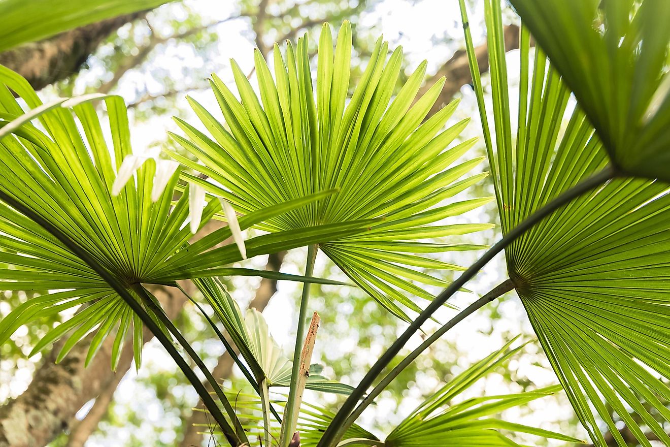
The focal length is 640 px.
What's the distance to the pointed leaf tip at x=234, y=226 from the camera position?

1.3 m

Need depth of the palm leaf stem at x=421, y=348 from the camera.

1.8 m

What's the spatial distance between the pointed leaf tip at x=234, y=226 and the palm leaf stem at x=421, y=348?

0.8 m

